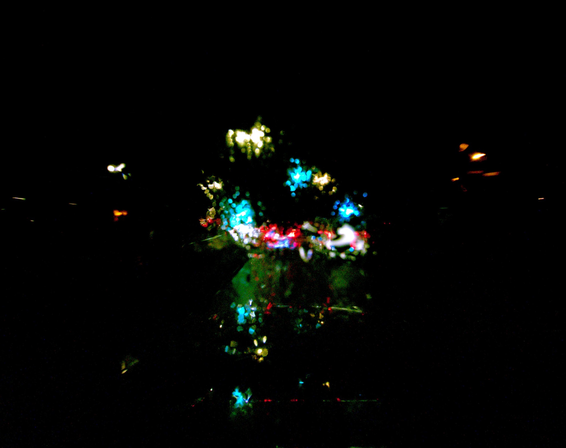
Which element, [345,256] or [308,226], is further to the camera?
[308,226]

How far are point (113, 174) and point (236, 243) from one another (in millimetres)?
14021

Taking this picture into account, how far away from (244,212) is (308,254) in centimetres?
703

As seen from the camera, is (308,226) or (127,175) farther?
(308,226)

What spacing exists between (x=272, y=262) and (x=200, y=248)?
701cm

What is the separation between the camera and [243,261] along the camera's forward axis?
8.95 meters

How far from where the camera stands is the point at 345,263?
330 inches

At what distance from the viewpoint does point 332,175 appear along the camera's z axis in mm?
17085

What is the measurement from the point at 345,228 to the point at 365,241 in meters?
0.96

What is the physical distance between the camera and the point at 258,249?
10281 mm

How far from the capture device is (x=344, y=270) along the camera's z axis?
8.21 metres

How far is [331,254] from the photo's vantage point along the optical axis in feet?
27.3

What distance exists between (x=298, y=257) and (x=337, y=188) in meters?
8.73

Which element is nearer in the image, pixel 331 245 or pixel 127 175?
pixel 331 245

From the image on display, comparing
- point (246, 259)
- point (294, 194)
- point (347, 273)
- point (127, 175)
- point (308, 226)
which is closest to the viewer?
point (347, 273)

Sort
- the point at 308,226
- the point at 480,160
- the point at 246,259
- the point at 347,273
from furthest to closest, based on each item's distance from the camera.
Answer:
the point at 308,226 → the point at 480,160 → the point at 246,259 → the point at 347,273

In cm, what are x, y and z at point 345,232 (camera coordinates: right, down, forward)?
(233, 38, 842)

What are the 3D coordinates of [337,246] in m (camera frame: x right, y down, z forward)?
(2.00, 0.91, 8.40)

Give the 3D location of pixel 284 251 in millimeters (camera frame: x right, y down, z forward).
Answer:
(-139, 1360, 10265)

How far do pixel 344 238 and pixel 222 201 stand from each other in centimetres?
2710

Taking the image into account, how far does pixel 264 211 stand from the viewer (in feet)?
227

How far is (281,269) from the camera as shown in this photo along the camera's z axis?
10195 millimetres

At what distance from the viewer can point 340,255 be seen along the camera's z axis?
8.33 metres
